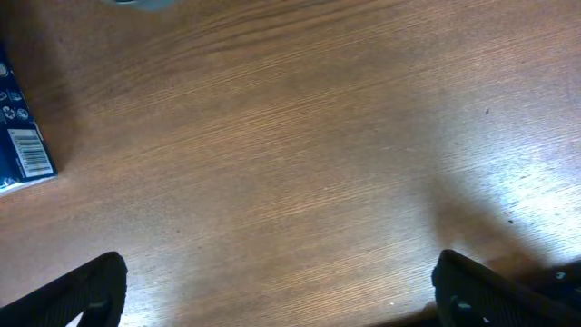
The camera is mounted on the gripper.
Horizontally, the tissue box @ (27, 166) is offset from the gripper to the left.
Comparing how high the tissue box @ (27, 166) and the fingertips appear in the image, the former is higher.
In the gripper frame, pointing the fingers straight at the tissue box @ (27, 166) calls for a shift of 24.1cm to the left and 4.7cm down.
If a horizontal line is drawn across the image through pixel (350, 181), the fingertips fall below it.
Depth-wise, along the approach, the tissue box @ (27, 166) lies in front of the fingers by 16.8cm.
